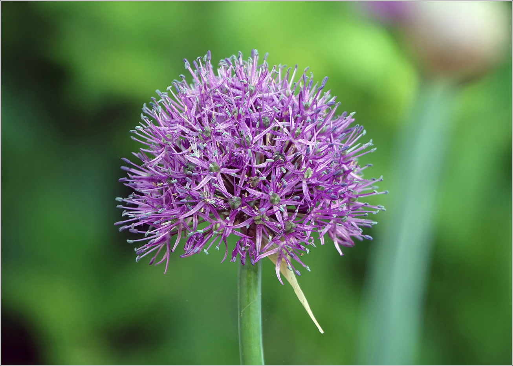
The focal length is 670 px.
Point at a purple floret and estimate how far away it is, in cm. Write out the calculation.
Location: (245, 167)
Opposite edges: (122, 167), (368, 164)
Apparent size = √((368 − 122)² + (167 − 164)²) = 246 px
Physical size ≈ 8.0 cm
Distance from the camera = focal length × physical size / apparent size = 670 × 8.0 / 246 = 21.8 cm
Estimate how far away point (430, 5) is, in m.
0.287
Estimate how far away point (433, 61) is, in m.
0.279
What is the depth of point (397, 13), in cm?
30.1
